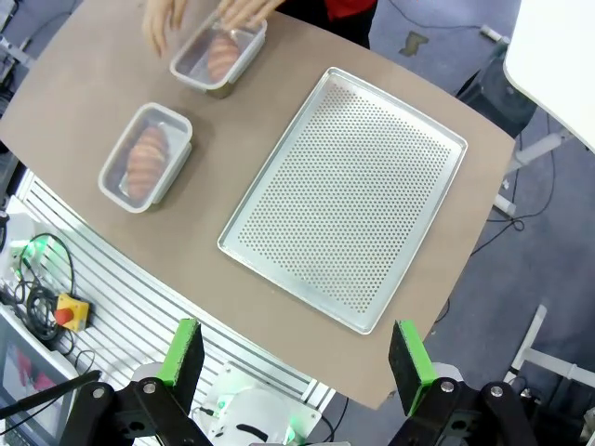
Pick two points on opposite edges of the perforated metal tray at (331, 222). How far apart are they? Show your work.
Actual size ~ 30.8 cm
Opposite edges: (272, 152), (420, 241)
Apparent size = sqrt((420 - 272)**2 + (241 - 152)**2) = 173 px
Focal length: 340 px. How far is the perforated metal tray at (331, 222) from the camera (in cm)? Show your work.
Depth = focal length * actual size / apparent size = 340 * 30.8 / 173 = 60.5 cm
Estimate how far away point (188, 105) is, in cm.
61.7
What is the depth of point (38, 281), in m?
0.70
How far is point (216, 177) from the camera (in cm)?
59.8
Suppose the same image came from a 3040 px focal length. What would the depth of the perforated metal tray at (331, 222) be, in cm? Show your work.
Depth = focal length * actual size / apparent size = 3040 * 30.8 / 173 = 541.2 cm
